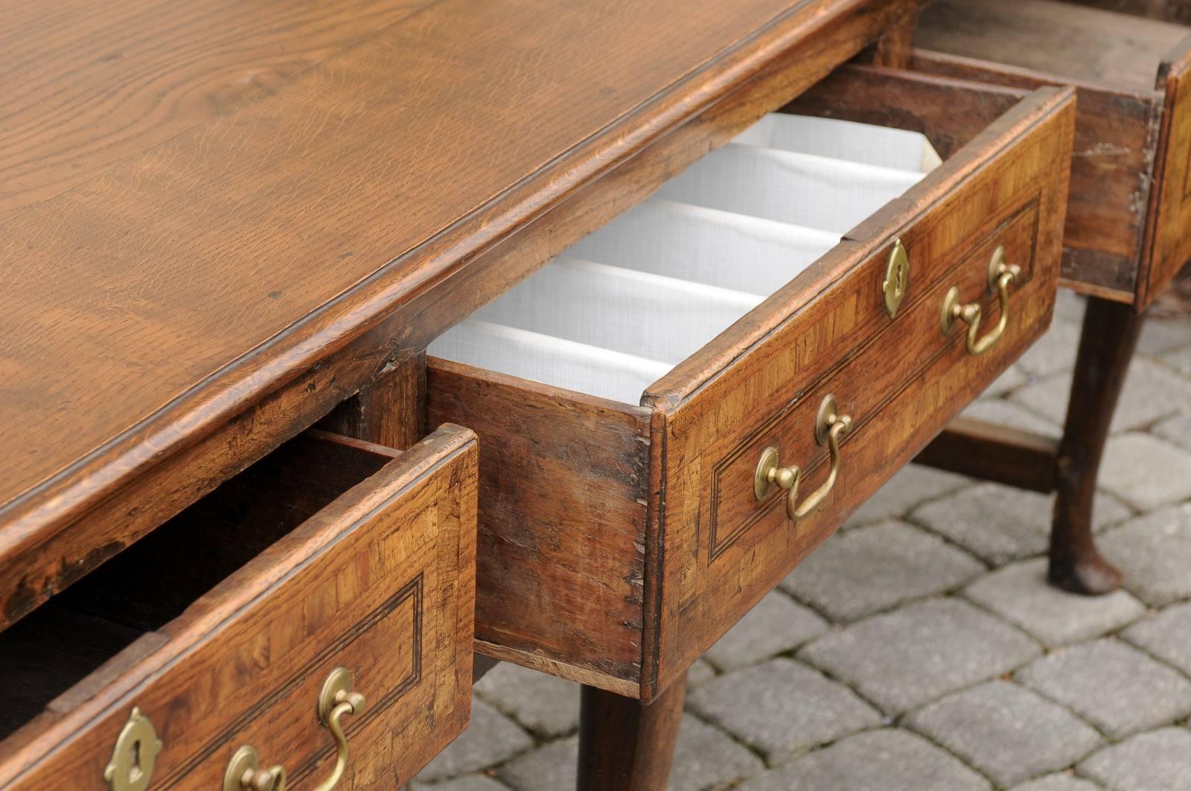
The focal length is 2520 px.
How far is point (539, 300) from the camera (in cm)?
184.4
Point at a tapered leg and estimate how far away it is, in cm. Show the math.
Pixel: (1090, 446)
Endpoints: (1071, 588), (1109, 303)
Size in the image = √((1109 − 1071)² + (588 − 303)²) = 288 px
Physical size ≈ 28.4 cm
Distance from the camera = focal length × physical size / size in the image = 2520 × 28.4 / 288 = 248.5 cm
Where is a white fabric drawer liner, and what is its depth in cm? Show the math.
Pixel: (690, 259)
Endpoints: (436, 355), (915, 134)
Size in the image = √((915 − 436)² + (355 − 134)²) = 528 px
Physical size ≈ 39.2 cm
Distance from the camera = focal length × physical size / size in the image = 2520 × 39.2 / 528 = 187.1 cm
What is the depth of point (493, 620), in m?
1.57
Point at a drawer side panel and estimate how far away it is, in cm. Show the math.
Pixel: (555, 522)
Endpoints: (517, 379), (598, 684)
Size in the image = √((598 − 517)² + (684 − 379)²) = 316 px
Physical size ≈ 19.1 cm
Distance from the camera = focal length × physical size / size in the image = 2520 × 19.1 / 316 = 152.3 cm
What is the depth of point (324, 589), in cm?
135.2
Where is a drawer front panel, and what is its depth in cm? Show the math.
Pixel: (851, 367)
Endpoints: (646, 681), (1070, 95)
Size in the image = √((1070 − 646)² + (681 − 95)²) = 723 px
Physical size ≈ 47.0 cm
Distance from the camera = focal length × physical size / size in the image = 2520 × 47.0 / 723 = 163.8 cm
